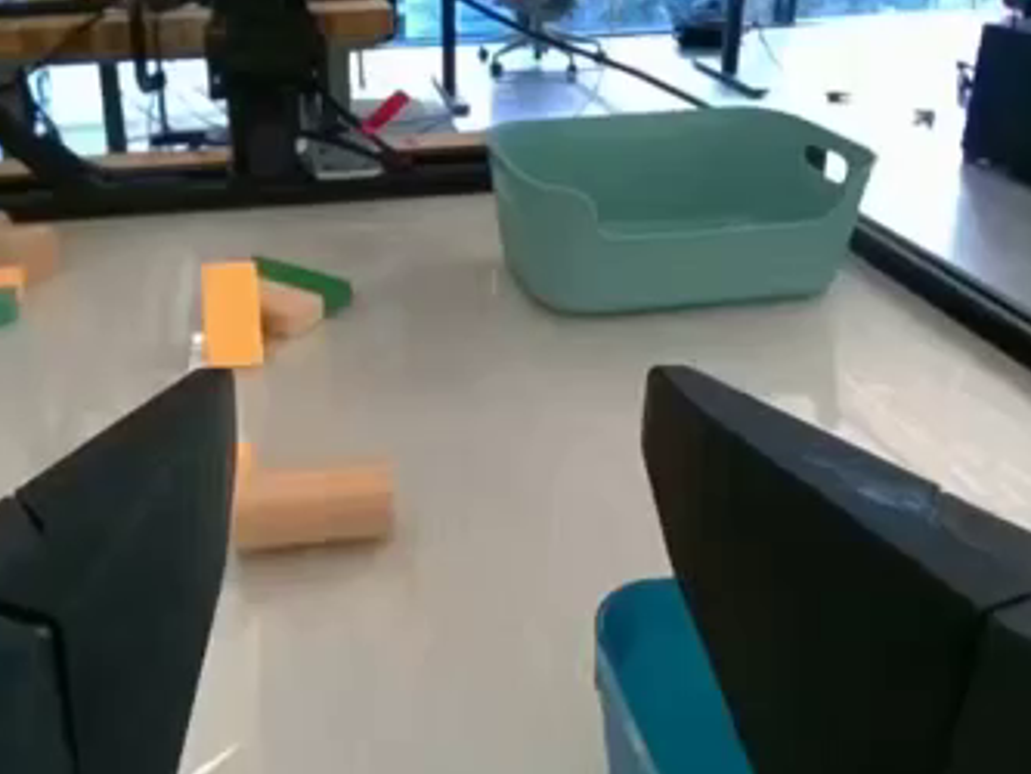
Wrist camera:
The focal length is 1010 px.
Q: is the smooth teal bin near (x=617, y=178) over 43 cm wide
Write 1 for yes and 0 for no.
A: 0
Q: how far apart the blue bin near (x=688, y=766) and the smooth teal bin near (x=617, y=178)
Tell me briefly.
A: Around 43.0 cm.
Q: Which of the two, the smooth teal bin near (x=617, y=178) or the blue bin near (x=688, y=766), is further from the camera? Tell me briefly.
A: The smooth teal bin, by depth.
